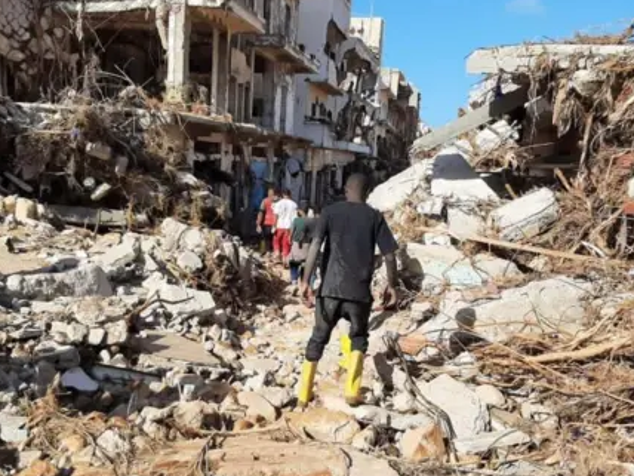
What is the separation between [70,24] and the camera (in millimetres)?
16944

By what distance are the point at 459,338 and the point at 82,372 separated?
3000 millimetres

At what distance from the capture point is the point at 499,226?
8.09 m

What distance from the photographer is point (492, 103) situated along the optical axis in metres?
9.24

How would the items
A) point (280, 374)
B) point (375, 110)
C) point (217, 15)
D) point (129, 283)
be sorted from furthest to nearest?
point (375, 110)
point (217, 15)
point (129, 283)
point (280, 374)

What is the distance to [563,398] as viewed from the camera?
4.68 m

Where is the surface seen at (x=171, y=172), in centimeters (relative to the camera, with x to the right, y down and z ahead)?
(-260, -116, 1198)

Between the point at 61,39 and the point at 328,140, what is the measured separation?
15.1m

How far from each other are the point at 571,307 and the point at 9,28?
14.0 m

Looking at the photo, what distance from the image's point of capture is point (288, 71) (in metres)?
25.3

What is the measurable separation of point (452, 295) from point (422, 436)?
3211 mm

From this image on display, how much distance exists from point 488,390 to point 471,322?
4.03ft

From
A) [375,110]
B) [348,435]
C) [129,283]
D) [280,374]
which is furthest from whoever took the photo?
[375,110]

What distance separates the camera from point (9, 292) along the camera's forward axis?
5.86 metres

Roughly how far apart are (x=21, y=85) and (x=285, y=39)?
8790mm

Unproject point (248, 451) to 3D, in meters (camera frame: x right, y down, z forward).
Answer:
(-0.36, 1.13, 3.57)

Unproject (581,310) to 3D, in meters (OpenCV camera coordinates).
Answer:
(2.32, 0.64, 6.04)

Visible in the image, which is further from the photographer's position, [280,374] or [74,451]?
[280,374]

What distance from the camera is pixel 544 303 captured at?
616 cm

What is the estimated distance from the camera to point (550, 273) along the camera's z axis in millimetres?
7194

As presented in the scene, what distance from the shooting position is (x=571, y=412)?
175 inches

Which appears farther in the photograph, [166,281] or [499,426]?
[166,281]

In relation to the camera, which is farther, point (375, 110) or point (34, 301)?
point (375, 110)
